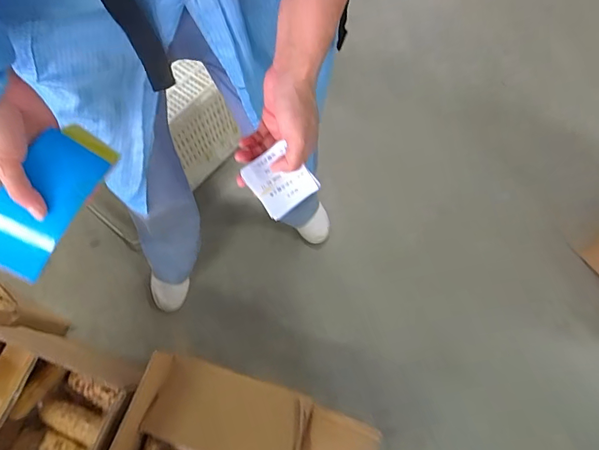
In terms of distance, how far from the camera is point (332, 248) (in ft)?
3.568

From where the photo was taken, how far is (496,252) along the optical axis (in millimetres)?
1234

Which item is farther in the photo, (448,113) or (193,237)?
(448,113)

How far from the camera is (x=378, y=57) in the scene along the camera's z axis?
136.6 cm

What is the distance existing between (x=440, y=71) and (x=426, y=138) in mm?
227

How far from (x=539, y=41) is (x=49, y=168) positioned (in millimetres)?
1488

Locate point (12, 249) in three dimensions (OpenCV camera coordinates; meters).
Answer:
(-0.299, 0.025, 0.434)

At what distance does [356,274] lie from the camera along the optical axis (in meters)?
1.072

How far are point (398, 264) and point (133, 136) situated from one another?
75.6 centimetres

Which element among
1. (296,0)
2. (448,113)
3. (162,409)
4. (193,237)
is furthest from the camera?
(448,113)

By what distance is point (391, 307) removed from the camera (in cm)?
105.5

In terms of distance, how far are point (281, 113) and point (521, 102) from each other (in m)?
1.174

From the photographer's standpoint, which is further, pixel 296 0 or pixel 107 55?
pixel 107 55

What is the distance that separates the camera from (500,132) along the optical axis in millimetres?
1312

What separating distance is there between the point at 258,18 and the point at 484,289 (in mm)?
1031

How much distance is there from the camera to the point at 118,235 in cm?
105.8

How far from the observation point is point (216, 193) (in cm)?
112.8

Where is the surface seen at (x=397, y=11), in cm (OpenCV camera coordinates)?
(32.8, -71.2, 139.1)

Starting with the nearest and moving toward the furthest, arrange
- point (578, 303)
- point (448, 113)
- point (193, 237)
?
1. point (193, 237)
2. point (578, 303)
3. point (448, 113)

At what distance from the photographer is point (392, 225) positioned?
1.151 meters

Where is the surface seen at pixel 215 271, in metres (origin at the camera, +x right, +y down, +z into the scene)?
(-0.218, 0.120, 1.076)

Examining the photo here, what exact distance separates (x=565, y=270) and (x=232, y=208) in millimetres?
918

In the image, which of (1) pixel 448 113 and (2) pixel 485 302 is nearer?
(2) pixel 485 302
